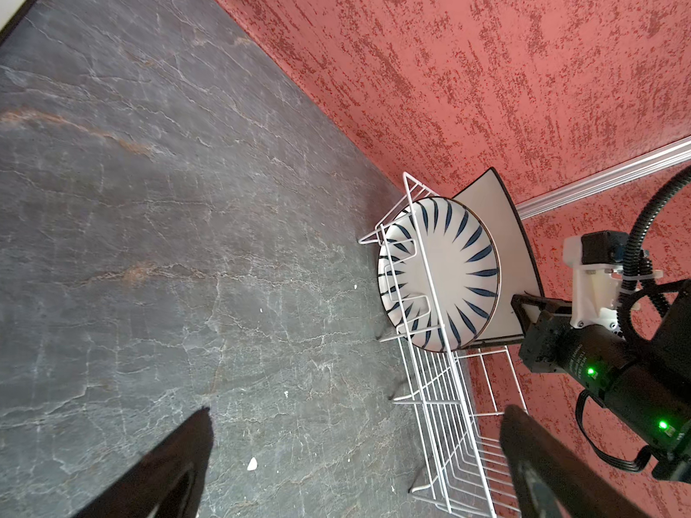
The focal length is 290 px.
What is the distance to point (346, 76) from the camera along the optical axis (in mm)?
481

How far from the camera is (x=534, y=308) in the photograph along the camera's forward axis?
1.166 ft

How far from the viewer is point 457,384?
334 mm

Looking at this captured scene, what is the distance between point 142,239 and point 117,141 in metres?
0.076

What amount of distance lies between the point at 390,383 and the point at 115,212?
375mm

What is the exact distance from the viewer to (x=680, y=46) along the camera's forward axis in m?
0.435

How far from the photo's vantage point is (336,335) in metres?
0.370

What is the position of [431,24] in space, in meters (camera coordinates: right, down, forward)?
(0.125, -0.314, 0.412)

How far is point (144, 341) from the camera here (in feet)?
0.699

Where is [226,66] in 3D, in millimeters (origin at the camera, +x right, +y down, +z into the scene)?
(-141, -216, 355)

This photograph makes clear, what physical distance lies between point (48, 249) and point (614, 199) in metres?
0.981

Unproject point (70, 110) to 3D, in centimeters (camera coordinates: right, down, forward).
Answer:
(-19.8, -10.0, 21.8)

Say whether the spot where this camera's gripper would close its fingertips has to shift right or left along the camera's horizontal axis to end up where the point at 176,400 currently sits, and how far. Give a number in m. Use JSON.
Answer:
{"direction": "left", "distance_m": 0.125}

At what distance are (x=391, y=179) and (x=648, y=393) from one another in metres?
0.570

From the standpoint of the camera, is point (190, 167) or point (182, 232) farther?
point (190, 167)

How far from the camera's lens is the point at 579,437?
1.951 feet

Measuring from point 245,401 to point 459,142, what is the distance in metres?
0.583

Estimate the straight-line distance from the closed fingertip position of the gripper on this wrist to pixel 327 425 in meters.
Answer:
0.254

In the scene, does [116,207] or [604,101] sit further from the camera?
[604,101]

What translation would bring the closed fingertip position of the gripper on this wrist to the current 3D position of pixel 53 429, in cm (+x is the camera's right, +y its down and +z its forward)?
(-16.4, 3.8, 7.4)

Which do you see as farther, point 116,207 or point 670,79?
point 670,79

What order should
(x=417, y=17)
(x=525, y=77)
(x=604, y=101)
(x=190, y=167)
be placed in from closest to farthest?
1. (x=190, y=167)
2. (x=417, y=17)
3. (x=525, y=77)
4. (x=604, y=101)

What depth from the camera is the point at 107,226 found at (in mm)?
215

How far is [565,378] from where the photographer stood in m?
0.638

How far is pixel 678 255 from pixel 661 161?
20.8cm

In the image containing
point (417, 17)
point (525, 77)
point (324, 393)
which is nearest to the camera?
point (324, 393)

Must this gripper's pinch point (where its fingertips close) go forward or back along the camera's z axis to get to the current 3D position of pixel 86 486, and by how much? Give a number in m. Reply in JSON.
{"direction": "forward", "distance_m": 0.077}
